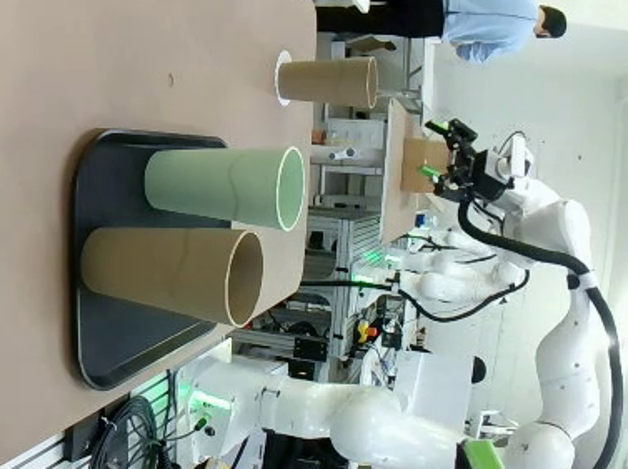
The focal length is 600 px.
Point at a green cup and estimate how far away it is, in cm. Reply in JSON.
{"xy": [254, 187], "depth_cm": 58.1}
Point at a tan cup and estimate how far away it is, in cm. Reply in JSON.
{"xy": [202, 273], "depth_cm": 49.8}
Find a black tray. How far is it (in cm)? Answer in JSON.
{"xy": [120, 336], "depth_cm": 64.0}
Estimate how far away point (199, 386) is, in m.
1.123
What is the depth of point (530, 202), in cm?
102.1
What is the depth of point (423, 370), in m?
2.657
